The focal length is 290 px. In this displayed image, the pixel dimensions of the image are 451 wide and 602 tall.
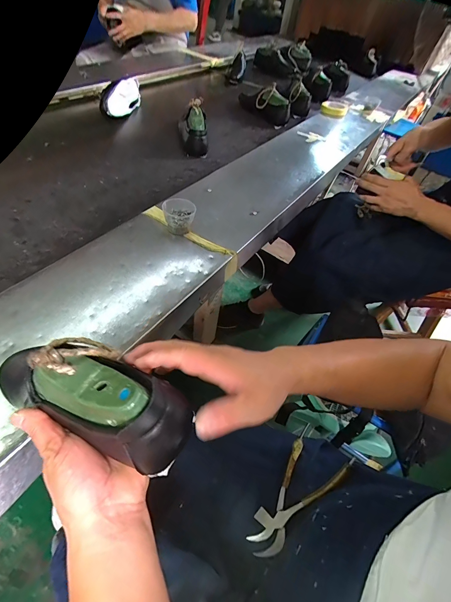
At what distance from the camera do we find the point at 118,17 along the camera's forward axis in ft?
4.538

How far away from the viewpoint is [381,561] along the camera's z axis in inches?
9.99

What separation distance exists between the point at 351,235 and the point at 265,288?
56.2 centimetres

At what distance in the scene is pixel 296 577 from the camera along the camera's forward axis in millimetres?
305

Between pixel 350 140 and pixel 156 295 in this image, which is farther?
pixel 350 140

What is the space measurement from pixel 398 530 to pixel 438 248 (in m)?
0.798

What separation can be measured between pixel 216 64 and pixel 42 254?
148.6 cm

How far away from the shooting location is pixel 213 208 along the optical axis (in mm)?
663

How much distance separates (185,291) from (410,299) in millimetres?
816

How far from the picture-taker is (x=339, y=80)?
1.418m

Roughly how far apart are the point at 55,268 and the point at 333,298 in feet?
2.885

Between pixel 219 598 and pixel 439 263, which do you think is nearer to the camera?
pixel 219 598

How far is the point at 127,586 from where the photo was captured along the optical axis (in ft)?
0.710

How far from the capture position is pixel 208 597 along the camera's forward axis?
1.252 ft

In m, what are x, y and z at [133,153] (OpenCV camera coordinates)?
(-0.270, -0.433, 0.860)

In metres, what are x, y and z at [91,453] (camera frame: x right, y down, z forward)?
(-0.113, 0.128, 0.246)

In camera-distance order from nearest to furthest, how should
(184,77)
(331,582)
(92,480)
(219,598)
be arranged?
1. (92,480)
2. (331,582)
3. (219,598)
4. (184,77)

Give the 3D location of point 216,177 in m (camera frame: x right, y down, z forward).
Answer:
(-0.022, -0.300, 0.716)

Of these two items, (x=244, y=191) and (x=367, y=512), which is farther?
(x=244, y=191)

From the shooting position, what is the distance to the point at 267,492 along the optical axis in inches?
17.77

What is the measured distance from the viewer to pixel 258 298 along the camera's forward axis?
1.292 m

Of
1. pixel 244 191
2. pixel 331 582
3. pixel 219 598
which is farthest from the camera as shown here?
pixel 244 191

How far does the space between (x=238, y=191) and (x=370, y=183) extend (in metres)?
0.394
